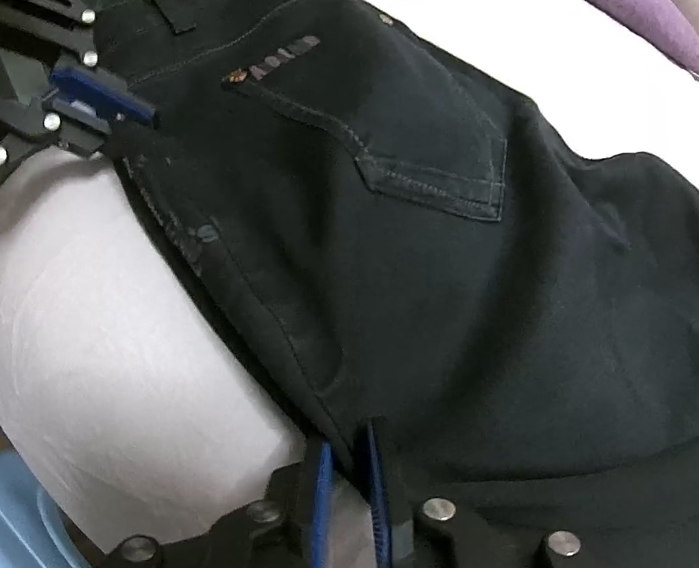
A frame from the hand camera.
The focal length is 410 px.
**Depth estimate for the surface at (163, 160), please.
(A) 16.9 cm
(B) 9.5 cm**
A

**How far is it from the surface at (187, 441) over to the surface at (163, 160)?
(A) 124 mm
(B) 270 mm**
A

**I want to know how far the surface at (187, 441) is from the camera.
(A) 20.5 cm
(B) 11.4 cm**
B

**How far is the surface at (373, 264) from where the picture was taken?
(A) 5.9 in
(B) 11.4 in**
A

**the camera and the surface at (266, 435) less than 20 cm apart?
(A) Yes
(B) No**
A

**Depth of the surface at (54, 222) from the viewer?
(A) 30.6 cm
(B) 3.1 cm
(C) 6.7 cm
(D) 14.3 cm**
D

